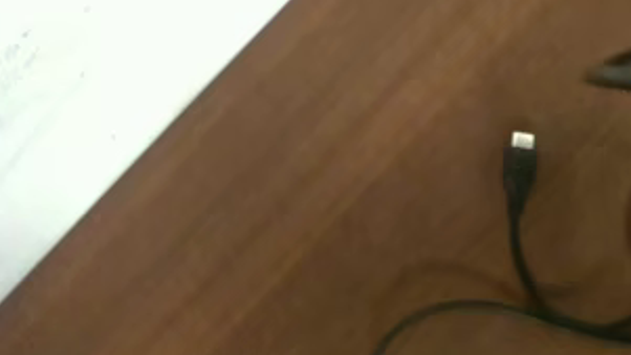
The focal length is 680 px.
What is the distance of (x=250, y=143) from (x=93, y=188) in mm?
118

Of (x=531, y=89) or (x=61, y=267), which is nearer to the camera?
(x=531, y=89)

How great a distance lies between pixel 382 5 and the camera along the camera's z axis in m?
0.498

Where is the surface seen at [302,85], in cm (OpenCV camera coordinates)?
(-0.7, -6.7, 50.3)

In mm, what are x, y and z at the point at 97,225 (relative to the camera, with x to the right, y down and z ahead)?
(-155, 36, 533)

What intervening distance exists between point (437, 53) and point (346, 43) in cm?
6.8

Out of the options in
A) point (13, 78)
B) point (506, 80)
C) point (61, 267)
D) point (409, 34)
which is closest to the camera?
point (13, 78)

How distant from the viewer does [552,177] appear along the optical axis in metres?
0.422

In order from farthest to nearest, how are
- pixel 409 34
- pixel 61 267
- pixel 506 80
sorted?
pixel 61 267, pixel 409 34, pixel 506 80

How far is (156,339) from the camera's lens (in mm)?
492

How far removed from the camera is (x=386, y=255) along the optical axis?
0.448m

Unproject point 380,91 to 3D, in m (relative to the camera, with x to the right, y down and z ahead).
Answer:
(0.047, -0.060, 0.480)

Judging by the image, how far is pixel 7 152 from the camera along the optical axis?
0.453 metres

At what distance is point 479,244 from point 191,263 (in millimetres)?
202

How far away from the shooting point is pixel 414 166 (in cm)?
45.7

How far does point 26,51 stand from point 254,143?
0.511ft

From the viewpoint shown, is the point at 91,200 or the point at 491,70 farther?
the point at 91,200

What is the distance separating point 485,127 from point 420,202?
6.7 cm

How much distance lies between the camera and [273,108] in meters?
0.507

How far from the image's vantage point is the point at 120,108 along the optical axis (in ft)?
1.611

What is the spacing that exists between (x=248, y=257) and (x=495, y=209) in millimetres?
173

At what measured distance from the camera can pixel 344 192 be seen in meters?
0.470

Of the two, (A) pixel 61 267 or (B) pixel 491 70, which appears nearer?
(B) pixel 491 70
